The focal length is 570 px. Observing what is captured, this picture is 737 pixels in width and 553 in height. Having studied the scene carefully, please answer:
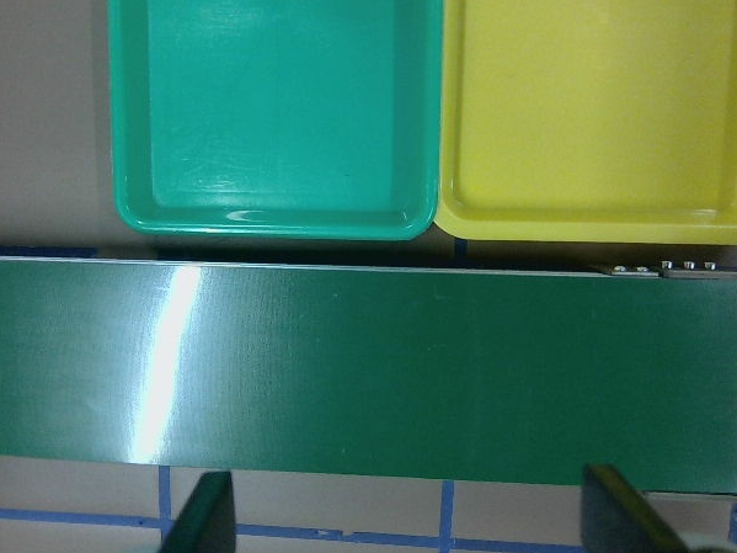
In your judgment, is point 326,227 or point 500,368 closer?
point 500,368

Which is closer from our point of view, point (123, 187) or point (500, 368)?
point (500, 368)

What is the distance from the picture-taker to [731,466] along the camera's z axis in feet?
1.310

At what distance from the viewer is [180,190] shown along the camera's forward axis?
462 millimetres

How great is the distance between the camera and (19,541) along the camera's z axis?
1.687 ft

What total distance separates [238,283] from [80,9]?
261 mm

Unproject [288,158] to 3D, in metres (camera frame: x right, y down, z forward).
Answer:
(-0.063, -0.094, 0.453)

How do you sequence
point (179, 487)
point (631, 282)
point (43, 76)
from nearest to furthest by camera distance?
1. point (631, 282)
2. point (43, 76)
3. point (179, 487)

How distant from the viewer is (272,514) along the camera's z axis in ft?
1.631

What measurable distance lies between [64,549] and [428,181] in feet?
1.507

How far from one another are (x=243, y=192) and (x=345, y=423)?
198 mm

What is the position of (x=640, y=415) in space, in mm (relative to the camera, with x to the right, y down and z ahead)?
(188, 96, 398)

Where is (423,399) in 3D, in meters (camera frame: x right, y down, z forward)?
(0.039, 0.087, 0.405)

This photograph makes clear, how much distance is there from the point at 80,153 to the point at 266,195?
157mm

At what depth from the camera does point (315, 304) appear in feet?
1.313

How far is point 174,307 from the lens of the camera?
15.99 inches

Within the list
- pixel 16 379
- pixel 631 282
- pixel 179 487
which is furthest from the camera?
pixel 179 487

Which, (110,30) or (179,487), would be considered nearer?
(110,30)

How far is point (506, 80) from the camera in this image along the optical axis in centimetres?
43.8

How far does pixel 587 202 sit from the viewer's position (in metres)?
0.448

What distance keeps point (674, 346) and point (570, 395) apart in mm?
77

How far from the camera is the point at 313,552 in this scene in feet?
1.640

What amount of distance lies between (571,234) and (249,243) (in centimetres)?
25.1
